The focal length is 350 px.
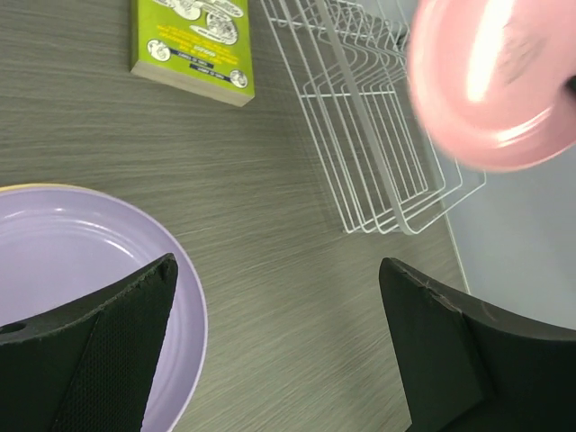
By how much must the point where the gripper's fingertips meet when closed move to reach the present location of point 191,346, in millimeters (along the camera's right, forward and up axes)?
(-76, 135, -86)

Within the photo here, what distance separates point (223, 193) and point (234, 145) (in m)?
0.06

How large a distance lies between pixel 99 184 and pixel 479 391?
0.31 m

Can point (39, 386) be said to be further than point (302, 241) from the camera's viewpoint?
No

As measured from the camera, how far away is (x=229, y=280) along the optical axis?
0.36 metres

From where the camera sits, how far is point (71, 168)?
0.944 feet

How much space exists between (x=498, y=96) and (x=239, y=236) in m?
0.27

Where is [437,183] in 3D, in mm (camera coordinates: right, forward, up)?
(311, 736, 73)

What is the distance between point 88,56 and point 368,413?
0.51 metres

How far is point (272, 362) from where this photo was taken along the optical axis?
0.37 metres

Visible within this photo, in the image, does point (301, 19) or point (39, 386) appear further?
point (301, 19)

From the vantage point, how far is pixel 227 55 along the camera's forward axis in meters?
0.40

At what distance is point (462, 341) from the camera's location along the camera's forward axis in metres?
0.08

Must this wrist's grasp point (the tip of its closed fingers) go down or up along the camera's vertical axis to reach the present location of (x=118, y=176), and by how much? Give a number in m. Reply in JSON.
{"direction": "up", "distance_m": 0.055}

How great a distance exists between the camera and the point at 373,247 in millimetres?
535

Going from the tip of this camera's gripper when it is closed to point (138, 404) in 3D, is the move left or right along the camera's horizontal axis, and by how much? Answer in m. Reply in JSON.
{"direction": "left", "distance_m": 0.043}

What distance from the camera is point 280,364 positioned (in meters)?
0.38

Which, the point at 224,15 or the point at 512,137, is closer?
the point at 512,137

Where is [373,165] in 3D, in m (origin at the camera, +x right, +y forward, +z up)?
(0.141, 0.586, 0.087)

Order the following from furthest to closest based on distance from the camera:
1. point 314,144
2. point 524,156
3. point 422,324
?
point 314,144, point 524,156, point 422,324

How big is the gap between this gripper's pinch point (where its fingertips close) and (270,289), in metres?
0.25

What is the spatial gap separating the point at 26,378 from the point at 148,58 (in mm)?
336

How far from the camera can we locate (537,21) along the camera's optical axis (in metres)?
0.28

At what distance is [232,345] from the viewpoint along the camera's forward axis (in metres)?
0.35

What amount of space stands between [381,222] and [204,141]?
315 millimetres

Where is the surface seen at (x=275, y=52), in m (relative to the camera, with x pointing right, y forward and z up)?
(-0.018, 0.488, 0.229)

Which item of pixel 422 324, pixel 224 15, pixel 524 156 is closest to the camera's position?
pixel 422 324
